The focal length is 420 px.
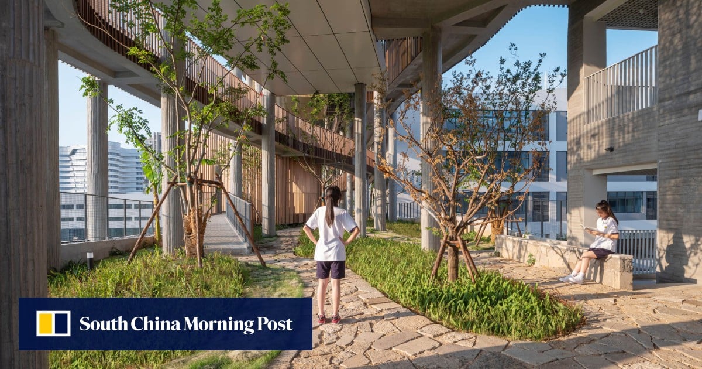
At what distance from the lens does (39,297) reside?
2365 millimetres

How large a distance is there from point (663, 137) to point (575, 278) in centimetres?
381

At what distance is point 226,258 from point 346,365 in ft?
16.3

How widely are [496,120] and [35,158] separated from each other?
10.2 m

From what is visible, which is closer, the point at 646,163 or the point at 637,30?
the point at 646,163

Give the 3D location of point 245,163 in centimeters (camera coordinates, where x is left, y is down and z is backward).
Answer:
(524, -106, -2097)

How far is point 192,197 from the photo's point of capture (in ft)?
25.5

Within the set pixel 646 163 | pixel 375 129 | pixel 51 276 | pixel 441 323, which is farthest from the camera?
pixel 375 129

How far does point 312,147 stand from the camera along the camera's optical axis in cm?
1820

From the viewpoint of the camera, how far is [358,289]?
21.2 feet

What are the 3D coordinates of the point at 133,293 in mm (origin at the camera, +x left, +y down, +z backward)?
(2859, 1435, -5562)

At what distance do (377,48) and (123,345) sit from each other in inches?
370

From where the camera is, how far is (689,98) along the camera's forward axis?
7.98 metres

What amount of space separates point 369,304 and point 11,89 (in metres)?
4.49

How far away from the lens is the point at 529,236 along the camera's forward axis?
12445 millimetres

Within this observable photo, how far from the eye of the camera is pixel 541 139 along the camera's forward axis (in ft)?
31.3

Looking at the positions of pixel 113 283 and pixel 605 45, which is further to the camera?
pixel 605 45

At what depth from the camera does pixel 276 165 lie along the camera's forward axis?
20281mm

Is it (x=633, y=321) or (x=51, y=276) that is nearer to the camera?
(x=633, y=321)

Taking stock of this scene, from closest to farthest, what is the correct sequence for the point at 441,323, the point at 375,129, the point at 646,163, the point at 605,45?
the point at 441,323 < the point at 646,163 < the point at 605,45 < the point at 375,129

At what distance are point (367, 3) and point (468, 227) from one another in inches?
461

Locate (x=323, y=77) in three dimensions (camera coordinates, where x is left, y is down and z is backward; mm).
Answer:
(894, -3510, -13898)

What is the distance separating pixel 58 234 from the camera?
799cm
